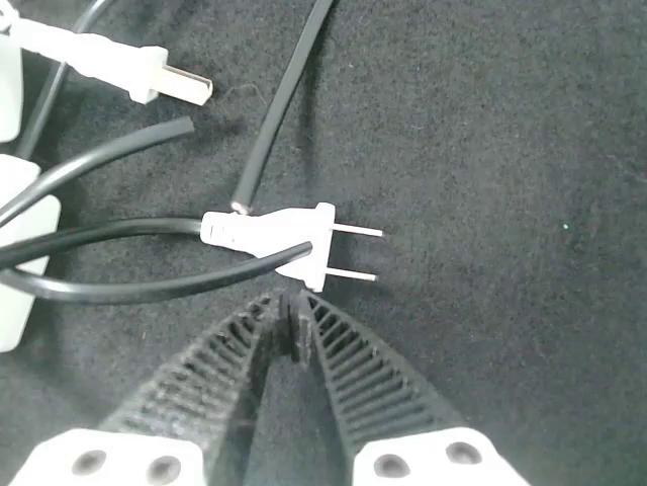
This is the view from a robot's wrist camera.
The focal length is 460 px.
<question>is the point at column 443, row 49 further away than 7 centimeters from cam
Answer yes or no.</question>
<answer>yes</answer>
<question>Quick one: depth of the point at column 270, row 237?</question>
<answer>13.0 centimeters</answer>
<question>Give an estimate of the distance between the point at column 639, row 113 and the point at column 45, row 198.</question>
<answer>17.8 centimeters</answer>
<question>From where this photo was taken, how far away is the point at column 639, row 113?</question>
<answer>13.7 centimeters</answer>
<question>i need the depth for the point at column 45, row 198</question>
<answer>13.6 centimeters</answer>
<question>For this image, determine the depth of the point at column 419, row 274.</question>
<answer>13.7 centimeters</answer>
